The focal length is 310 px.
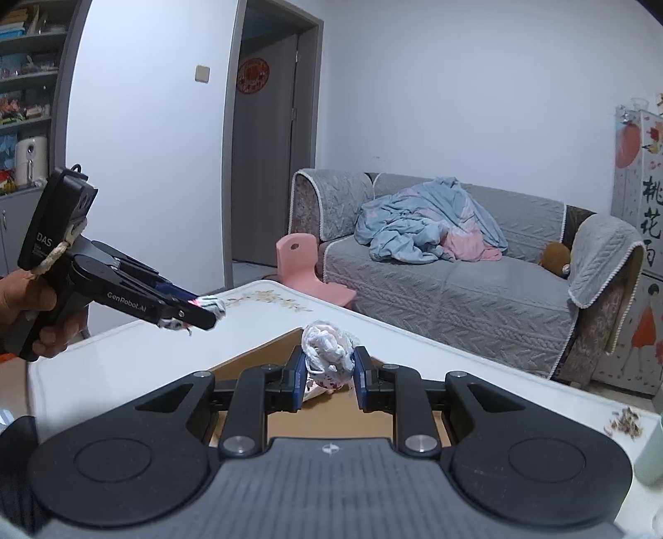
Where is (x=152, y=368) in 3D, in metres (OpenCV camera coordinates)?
(-0.279, 0.134, 0.417)

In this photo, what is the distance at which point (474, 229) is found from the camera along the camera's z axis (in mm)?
1408

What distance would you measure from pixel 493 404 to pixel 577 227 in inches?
64.77

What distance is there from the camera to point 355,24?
1609mm

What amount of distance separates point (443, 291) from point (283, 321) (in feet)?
2.502

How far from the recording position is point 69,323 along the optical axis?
18.5cm

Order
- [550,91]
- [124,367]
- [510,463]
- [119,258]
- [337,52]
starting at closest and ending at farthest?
[510,463] → [119,258] → [124,367] → [550,91] → [337,52]

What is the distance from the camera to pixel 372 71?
1.674 meters

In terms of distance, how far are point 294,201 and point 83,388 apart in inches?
51.39

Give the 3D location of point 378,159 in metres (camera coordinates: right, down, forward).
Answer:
(0.319, -0.794, 1.857)

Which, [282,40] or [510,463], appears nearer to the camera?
[510,463]

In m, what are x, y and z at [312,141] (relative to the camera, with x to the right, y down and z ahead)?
(-0.116, -0.987, 1.989)

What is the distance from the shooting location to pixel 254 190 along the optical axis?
2.203 meters

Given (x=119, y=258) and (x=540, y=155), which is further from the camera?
(x=540, y=155)

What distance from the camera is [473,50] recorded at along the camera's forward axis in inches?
50.56

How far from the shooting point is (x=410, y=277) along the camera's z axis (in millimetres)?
1216

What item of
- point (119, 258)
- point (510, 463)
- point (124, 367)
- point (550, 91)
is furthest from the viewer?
point (550, 91)

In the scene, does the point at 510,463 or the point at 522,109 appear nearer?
the point at 510,463

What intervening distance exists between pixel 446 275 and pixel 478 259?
283 millimetres

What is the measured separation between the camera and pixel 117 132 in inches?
38.08

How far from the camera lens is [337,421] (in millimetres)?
349

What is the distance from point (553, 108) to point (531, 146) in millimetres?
290

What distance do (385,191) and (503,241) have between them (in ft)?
2.424
